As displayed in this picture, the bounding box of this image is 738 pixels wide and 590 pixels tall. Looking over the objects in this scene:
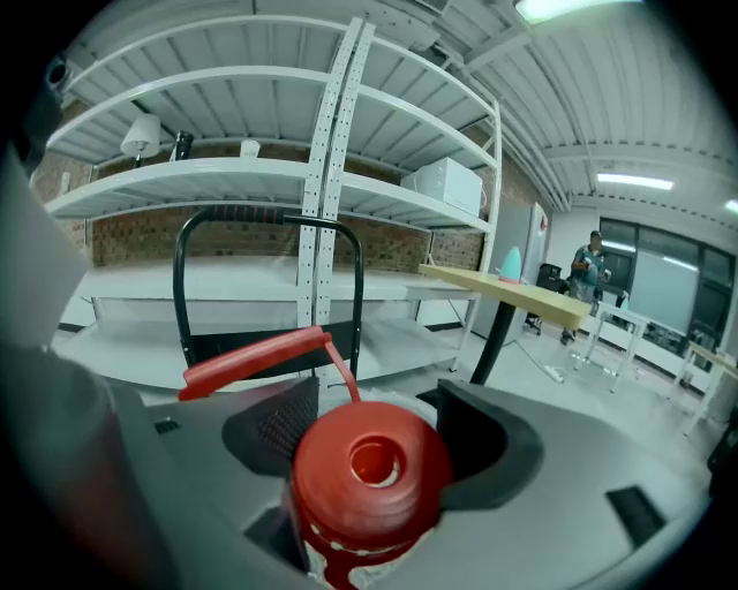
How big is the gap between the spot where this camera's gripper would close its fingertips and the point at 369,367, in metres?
0.84

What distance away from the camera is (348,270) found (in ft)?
3.45

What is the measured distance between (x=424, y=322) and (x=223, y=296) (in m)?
1.69

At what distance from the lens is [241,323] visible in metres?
1.07

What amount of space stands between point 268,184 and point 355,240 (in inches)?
19.25

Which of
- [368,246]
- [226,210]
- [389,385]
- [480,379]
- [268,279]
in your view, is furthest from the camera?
[368,246]

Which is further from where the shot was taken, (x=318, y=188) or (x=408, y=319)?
(x=408, y=319)

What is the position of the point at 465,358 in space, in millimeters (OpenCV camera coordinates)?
(800, 568, 1365)

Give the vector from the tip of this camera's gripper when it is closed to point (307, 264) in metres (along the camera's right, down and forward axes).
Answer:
(-0.227, -0.158, 0.469)

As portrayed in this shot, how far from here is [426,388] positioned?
990mm

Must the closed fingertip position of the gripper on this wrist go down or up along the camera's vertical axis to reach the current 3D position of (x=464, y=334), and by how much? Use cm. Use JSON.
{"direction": "down", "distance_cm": 23.3}

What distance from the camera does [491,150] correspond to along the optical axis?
157.7 cm

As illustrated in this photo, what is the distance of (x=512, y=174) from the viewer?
72.65 inches

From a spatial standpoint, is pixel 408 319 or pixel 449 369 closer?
pixel 449 369

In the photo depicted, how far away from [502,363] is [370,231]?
1658 millimetres

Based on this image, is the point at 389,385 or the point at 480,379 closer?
the point at 480,379

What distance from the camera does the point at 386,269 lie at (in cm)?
147.1

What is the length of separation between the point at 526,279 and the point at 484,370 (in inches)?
54.70

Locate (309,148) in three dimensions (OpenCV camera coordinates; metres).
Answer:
(-0.440, -0.999, 0.926)

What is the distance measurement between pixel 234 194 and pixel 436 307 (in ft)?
6.24

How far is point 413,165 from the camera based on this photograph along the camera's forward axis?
1.11m

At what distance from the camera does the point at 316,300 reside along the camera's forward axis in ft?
2.07

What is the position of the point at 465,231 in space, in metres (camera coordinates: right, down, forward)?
(0.642, -0.449, 1.097)

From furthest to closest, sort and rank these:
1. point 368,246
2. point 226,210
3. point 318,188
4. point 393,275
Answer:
1. point 368,246
2. point 393,275
3. point 318,188
4. point 226,210

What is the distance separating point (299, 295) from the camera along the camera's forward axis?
59.5 cm

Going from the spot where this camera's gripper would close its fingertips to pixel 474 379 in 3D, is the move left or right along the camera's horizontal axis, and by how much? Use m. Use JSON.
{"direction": "right", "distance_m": 0.510}

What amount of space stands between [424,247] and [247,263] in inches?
55.89
